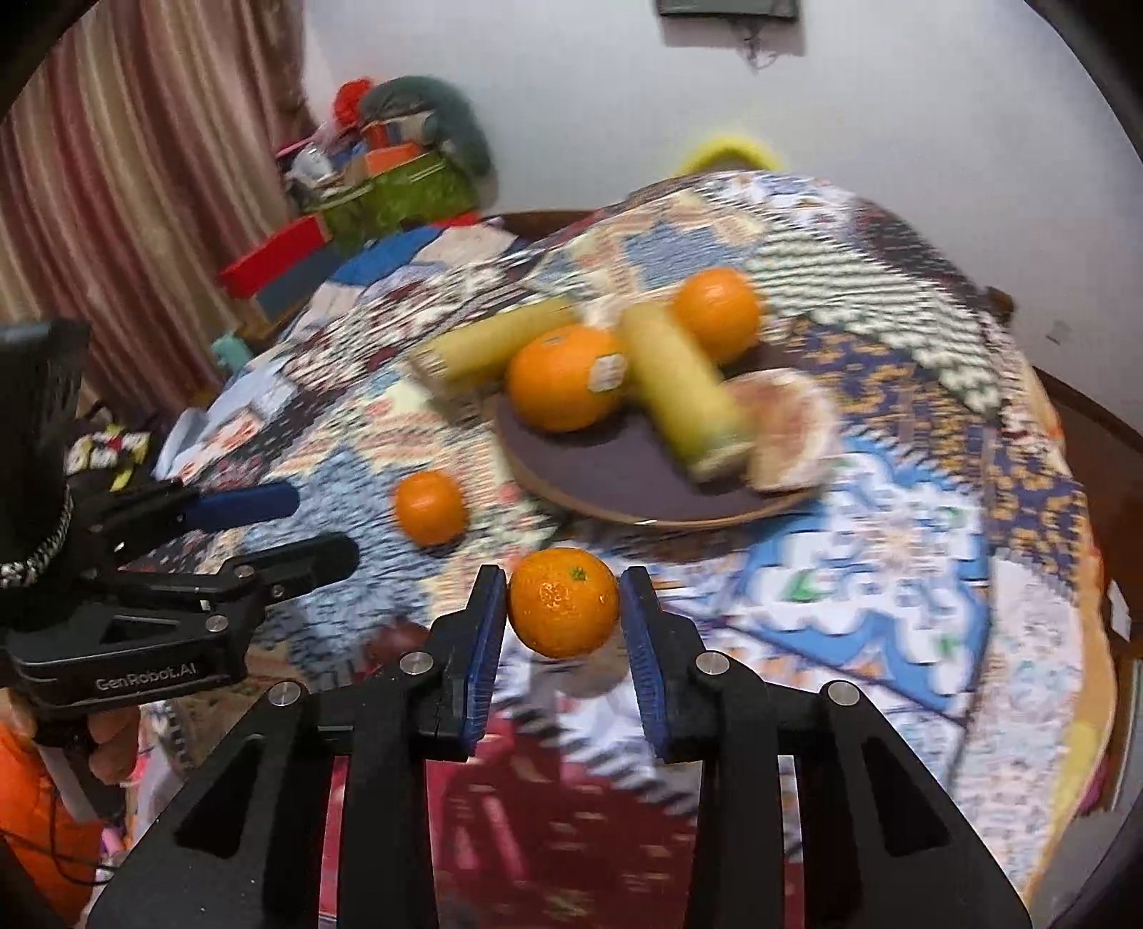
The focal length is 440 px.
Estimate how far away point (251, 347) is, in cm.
91.3
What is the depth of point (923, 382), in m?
0.229
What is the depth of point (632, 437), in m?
0.232
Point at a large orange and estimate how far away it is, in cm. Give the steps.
Position in the image: (565, 379)
Opposite edges: (512, 406), (623, 355)
Apparent size = √((623 − 512)² + (406 − 355)²) = 122 px
Actual size ≈ 6.3 cm
Depth = focal length × actual size ÷ apparent size = 440 × 6.3 ÷ 122 = 22.7 cm
